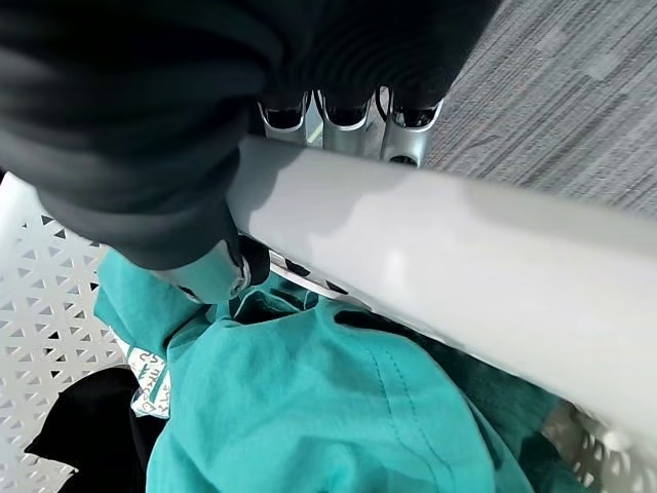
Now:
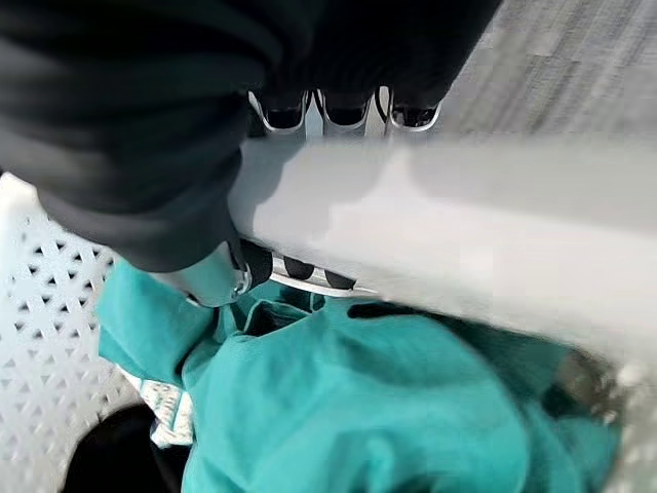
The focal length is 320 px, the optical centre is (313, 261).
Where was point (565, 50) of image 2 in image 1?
[617, 79]
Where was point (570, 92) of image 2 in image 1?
[607, 126]
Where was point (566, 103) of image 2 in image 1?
[599, 135]
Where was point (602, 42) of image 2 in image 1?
out of view
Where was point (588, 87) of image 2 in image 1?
[627, 126]
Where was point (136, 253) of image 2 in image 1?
on the gripper
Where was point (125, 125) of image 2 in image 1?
on the gripper
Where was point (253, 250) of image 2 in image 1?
on the gripper
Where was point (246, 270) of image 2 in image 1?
on the gripper
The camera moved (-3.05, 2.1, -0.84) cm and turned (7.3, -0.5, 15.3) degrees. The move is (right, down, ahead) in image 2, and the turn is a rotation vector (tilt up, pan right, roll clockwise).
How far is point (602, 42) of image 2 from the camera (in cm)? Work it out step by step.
Match in image 1: out of view, so can't triangulate
Estimated depth: about 56.3 cm
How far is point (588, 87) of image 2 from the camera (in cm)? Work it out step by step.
Match in image 1: (627, 126)
Lens distortion: small
Without the rotation = (627, 126) rotated by (-7.3, 0.5, -15.3) degrees = (575, 98)
Disparity in x = 575 - 588 = -13 px
Pixels from centre = 575 - 313 = 262 px
Depth = (focal length * move right - pixels from centre * move ahead) / disparity = (320 * (-3.05) - 262 * (-0.84)) / (-13) = (-976 - (-220.08)) / (-13) = -755.92 / (-13) = 58.1 cm
